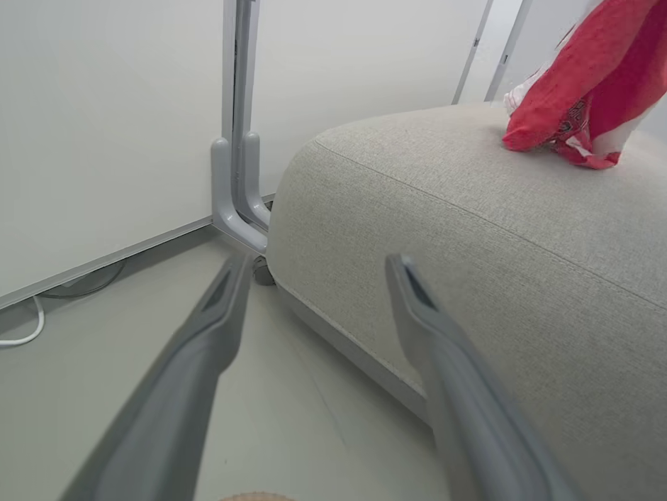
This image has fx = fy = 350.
The grey post at pixel (x=235, y=136) is how far from the camera? (in meters) Return JSON. Answer: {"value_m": 0.673}
From pixel (x=424, y=298), how far is the grey post at pixel (x=235, y=136)? (in meters) Return JSON. Answer: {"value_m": 0.671}
Do you think pixel (x=158, y=54) or pixel (x=478, y=84) is closer to the camera? Return JSON. Answer: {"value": "pixel (x=158, y=54)"}
How far does the white wall panel at pixel (x=55, y=136) lie from the point of view of this shot? (in meters) Return JSON. Answer: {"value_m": 0.431}
